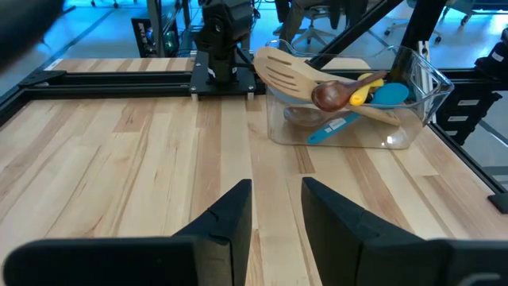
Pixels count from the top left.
Q: sideways move needed to align with the dark brown wooden spoon at pixel (x=329, y=94), in millimeters? No need to be exact. Return JSON. Positive means right.
A: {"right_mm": 80}
Q: Under 200 mm from my fingertips to the wooden slotted turner at pixel (x=282, y=73)? Return JSON.
A: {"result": false}
Q: After a 400 mm push forward along its pointing axis, is the end effector still shy of the dark brown wooden spoon at pixel (x=329, y=94)? Return JSON.
A: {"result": false}
